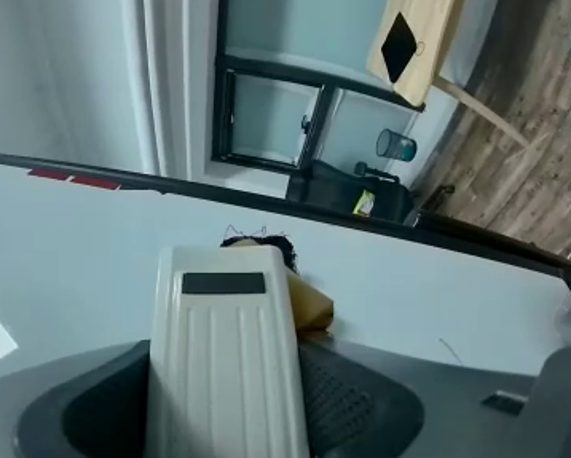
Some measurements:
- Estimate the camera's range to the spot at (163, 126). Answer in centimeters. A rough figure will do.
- 147 centimeters
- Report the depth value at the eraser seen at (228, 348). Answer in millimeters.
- 76 millimeters
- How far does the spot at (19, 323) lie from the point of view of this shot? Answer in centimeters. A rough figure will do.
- 7 centimeters
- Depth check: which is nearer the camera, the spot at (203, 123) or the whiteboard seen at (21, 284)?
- The whiteboard seen at (21, 284)
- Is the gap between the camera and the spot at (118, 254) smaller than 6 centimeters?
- No
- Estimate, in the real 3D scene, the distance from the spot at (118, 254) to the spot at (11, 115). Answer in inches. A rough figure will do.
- 90 inches
